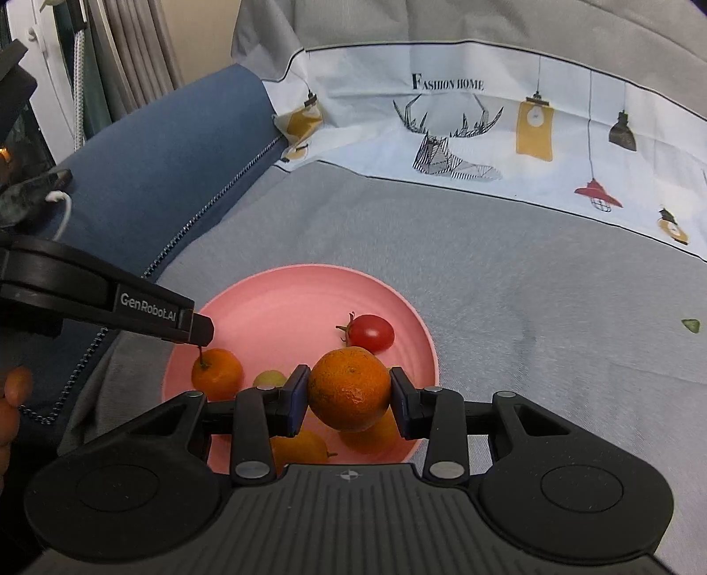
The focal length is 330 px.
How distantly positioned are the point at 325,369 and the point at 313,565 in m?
0.096

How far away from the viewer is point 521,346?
0.778 ft

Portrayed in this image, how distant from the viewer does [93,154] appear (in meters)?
0.253

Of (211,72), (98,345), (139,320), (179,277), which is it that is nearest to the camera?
(139,320)

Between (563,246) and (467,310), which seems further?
(563,246)

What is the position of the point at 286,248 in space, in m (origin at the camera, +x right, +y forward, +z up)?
(-0.065, 0.334, 0.050)

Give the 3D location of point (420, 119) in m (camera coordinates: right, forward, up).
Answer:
(0.116, 0.480, 0.292)

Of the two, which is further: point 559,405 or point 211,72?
point 211,72

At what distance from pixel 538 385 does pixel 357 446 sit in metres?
0.140

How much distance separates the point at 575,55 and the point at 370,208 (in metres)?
0.435

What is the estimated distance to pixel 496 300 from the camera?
272 millimetres

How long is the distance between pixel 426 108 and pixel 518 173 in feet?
0.621

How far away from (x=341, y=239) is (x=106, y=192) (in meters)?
0.246

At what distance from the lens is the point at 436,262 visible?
0.311m

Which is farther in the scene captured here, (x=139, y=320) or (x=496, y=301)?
(x=496, y=301)

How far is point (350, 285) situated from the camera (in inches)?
10.74

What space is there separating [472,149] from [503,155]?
49 millimetres

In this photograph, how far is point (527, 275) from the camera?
0.285 m

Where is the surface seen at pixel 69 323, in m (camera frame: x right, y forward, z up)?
(-0.238, 0.205, -0.023)

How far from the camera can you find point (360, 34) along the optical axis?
0.414m

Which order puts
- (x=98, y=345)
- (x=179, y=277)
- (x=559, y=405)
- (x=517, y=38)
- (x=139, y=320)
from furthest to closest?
(x=517, y=38), (x=179, y=277), (x=98, y=345), (x=559, y=405), (x=139, y=320)

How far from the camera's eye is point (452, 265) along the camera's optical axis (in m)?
0.306

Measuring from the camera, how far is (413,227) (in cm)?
34.7
